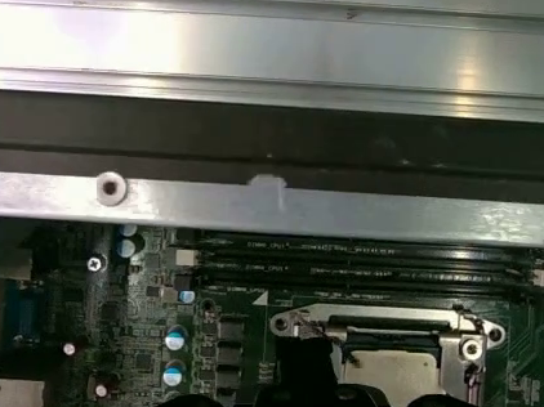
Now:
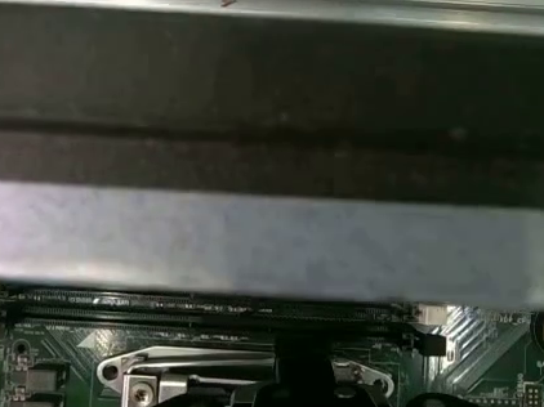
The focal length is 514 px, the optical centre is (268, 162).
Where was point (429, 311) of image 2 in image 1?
out of view
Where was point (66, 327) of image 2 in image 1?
[243, 289]
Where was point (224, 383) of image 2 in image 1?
[374, 332]
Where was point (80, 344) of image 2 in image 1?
[255, 302]
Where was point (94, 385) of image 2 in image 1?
[267, 335]
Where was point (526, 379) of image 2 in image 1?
out of view
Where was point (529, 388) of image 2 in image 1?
out of view
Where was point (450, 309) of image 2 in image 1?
out of view
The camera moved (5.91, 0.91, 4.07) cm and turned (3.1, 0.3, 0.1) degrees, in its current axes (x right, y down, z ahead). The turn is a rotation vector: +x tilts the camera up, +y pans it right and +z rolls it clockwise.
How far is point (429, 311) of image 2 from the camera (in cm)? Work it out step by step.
Match in image 1: out of view, so can't triangulate
Depth: about 16.3 cm
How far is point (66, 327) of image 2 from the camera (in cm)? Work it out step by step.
Match in image 1: (243, 289)
Lens distortion: small
With the camera's turn undone = (243, 289) rotated by (-3.1, -0.3, -0.1) degrees = (240, 319)
Disparity in x = 240 - 66 = 174 px
Pixels from centre = 240 - 268 = -28 px
Depth = (focal length * move right - pixels from centre * move ahead) / disparity = (514 * 5.91 - (-28) * 4.07) / 174 = (3037.74 - (-113.96)) / 174 = 3151.7 / 174 = 18.1 cm
